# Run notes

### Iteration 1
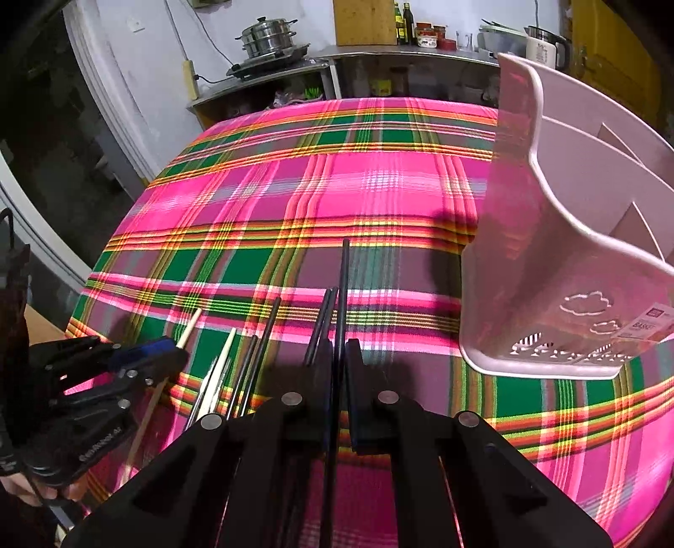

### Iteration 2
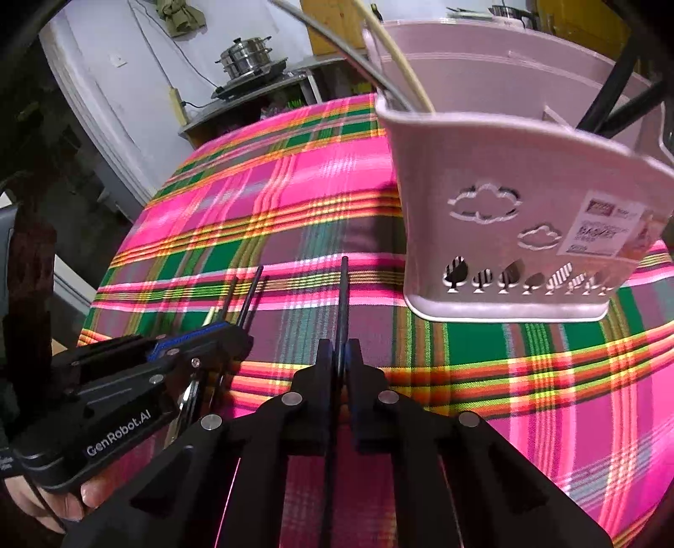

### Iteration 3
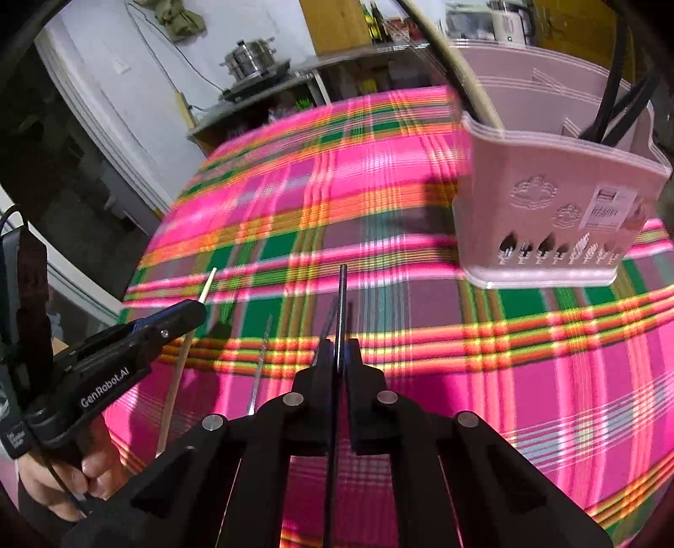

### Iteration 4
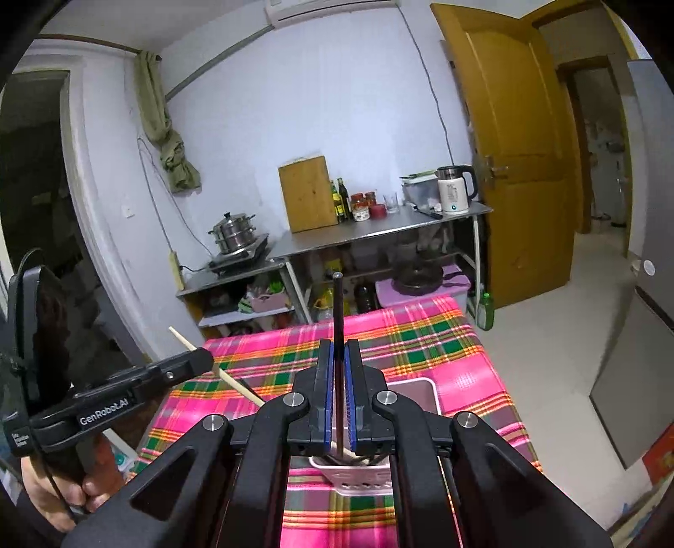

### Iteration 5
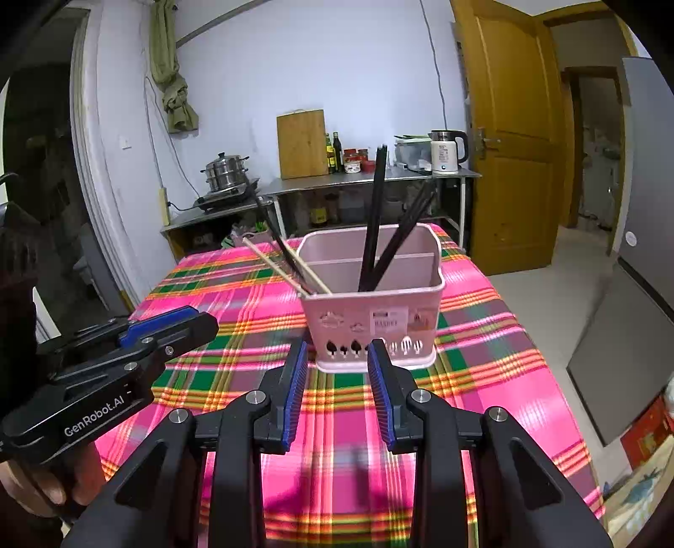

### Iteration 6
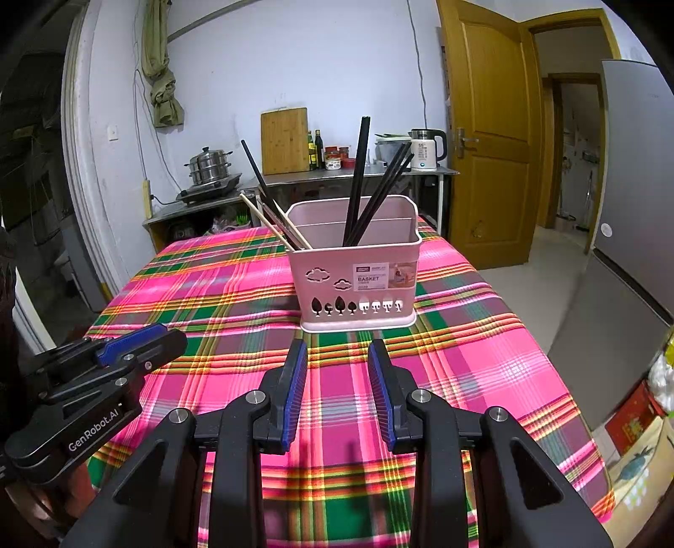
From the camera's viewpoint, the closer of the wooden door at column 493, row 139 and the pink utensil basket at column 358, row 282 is the pink utensil basket.
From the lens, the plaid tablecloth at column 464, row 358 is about 26 cm away.
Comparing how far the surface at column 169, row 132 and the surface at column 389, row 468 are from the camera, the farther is the surface at column 169, row 132.
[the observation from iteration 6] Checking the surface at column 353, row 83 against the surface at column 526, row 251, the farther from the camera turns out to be the surface at column 526, row 251.
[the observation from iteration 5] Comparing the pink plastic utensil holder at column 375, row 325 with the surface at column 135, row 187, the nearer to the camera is the pink plastic utensil holder at column 375, row 325.
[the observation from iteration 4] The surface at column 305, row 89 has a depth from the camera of 131 cm.
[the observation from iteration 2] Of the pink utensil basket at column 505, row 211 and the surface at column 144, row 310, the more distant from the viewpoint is the surface at column 144, row 310.
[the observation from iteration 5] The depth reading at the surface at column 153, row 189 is 119 cm.
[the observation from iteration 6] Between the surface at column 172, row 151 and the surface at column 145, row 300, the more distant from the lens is the surface at column 172, row 151.
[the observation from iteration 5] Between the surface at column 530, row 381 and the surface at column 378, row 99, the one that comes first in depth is the surface at column 530, row 381.
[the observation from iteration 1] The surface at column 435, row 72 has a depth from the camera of 94 cm.
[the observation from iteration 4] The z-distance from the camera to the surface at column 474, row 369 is 41 cm.
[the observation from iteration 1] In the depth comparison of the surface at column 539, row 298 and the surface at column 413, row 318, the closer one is the surface at column 539, row 298.
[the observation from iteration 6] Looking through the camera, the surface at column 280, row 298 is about 39 cm away.
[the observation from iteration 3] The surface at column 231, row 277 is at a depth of 25 cm.
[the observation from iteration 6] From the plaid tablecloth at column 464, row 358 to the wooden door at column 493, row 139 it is 162 cm.
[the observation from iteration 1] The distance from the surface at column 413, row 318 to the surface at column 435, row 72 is 144 cm.
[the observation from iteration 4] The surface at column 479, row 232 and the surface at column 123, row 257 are 195 cm apart.
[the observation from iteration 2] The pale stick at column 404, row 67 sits 7 cm from the camera.
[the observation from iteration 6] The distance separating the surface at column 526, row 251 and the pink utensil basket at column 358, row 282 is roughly 210 cm.
